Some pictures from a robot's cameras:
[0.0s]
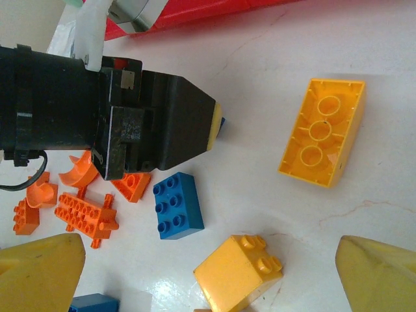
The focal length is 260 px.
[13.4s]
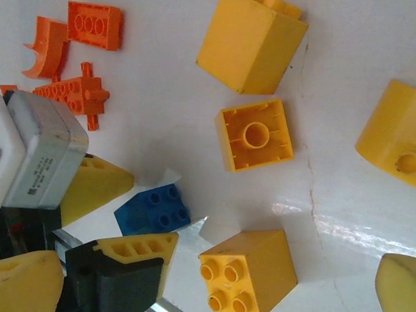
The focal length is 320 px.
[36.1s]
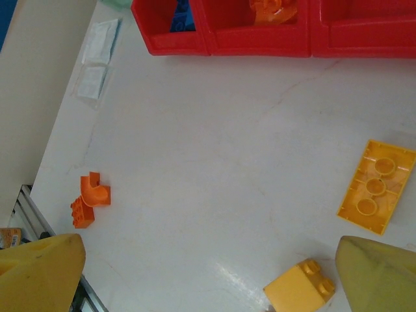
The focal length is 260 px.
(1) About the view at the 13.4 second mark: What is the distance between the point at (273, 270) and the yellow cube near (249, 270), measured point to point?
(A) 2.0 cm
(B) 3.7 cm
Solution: A
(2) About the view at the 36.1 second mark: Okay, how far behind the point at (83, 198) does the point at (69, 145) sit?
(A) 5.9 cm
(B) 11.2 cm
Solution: B
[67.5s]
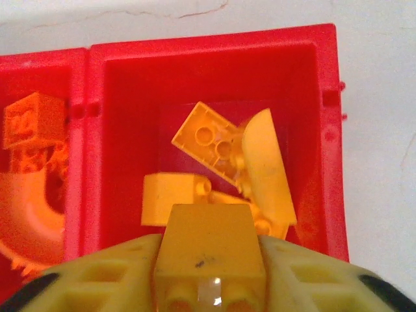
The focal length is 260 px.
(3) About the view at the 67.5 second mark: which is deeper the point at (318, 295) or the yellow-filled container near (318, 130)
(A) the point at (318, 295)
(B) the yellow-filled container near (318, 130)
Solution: B
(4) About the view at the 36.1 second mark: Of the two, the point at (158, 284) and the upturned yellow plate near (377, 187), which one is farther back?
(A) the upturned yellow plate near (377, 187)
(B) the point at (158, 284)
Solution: B
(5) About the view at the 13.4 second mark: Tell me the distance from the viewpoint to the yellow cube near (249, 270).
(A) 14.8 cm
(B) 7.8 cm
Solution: A
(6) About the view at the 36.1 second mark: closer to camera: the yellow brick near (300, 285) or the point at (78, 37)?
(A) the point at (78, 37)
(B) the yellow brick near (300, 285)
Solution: B
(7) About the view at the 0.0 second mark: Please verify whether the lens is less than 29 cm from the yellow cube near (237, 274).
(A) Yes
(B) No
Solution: A
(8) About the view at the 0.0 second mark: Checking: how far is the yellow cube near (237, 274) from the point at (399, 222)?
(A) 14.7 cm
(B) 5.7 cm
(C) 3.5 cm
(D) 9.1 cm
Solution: D
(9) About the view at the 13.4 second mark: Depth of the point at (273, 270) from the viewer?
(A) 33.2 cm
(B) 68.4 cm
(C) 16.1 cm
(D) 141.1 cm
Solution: C
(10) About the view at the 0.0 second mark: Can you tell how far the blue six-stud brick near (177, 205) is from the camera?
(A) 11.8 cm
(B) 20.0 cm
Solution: B
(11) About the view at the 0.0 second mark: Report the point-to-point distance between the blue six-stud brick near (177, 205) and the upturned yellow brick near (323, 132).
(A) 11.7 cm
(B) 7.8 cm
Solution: A
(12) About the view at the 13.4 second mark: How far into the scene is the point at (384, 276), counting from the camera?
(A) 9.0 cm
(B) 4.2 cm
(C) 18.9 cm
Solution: A
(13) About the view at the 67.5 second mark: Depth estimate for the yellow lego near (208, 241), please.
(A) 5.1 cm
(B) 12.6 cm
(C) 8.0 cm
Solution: C
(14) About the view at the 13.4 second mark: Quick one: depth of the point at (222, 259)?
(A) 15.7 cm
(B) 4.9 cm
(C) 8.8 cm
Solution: A
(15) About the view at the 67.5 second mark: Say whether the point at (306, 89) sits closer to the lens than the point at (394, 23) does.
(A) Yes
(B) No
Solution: A
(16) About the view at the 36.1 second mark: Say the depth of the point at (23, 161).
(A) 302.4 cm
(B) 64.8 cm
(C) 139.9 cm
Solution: B
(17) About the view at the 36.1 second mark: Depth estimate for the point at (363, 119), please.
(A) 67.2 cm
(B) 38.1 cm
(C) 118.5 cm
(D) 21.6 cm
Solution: D
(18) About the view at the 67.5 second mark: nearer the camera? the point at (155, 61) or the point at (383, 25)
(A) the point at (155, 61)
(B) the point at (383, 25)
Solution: A
